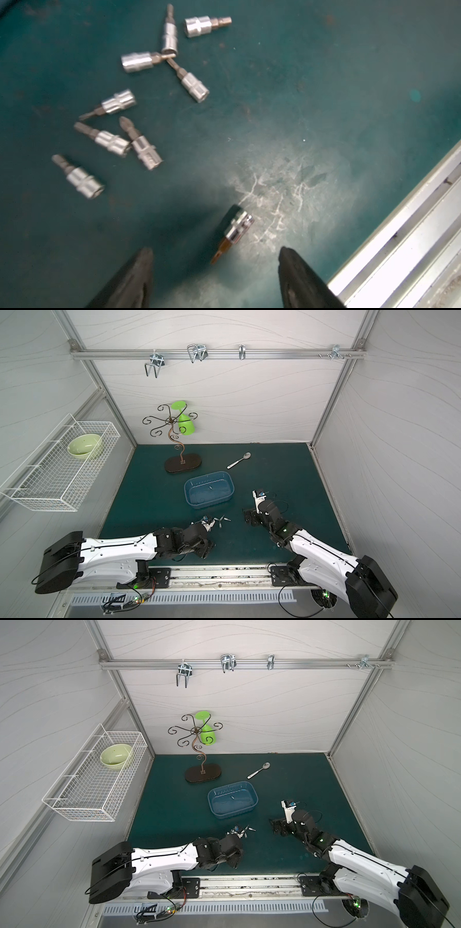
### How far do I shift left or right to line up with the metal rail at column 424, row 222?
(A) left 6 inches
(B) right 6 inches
(B) right 6 inches

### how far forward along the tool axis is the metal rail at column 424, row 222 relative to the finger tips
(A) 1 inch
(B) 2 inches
(B) 2 inches

